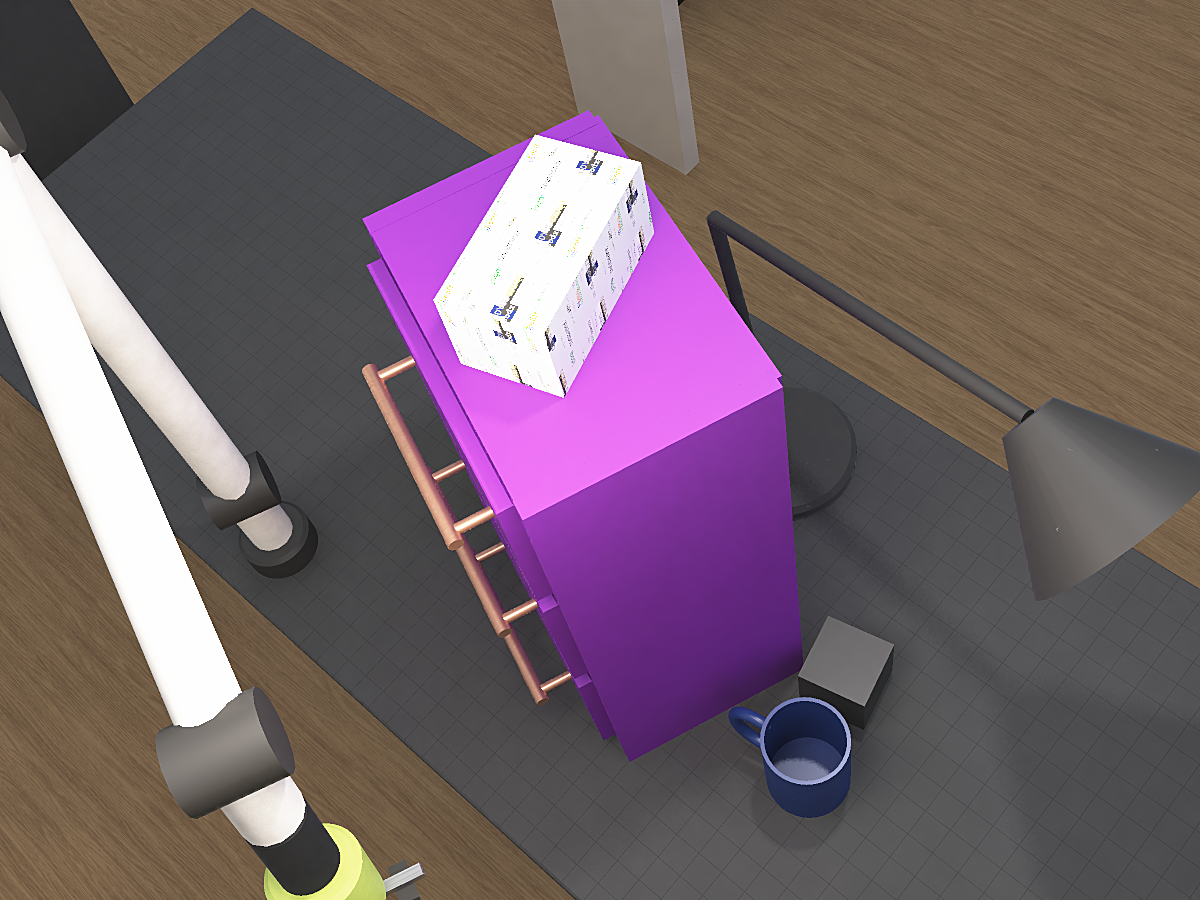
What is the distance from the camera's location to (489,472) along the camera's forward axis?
0.827m

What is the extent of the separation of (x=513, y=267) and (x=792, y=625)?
0.444 m

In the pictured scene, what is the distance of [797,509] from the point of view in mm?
1253

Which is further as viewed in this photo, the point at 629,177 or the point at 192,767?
the point at 629,177

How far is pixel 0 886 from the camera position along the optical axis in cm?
214.3

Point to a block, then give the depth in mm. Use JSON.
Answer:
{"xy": [847, 670], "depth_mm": 1127}

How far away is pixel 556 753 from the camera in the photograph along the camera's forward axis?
1.190m

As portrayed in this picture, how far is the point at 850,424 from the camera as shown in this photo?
1290mm

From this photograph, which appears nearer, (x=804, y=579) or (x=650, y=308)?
(x=650, y=308)

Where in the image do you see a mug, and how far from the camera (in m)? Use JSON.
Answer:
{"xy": [801, 753], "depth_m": 1.154}

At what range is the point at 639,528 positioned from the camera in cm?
85.9

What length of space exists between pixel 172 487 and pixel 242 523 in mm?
179

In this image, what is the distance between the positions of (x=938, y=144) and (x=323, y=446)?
160.5cm

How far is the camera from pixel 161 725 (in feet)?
7.337

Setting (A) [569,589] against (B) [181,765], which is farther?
(A) [569,589]

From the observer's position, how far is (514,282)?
31.00 inches

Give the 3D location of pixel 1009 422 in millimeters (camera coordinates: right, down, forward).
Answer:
(671, -45, 2274)

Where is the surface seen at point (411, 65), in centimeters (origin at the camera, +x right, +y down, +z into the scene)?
(-39.4, -80.3, 290.1)

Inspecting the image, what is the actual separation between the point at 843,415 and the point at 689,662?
0.340 metres
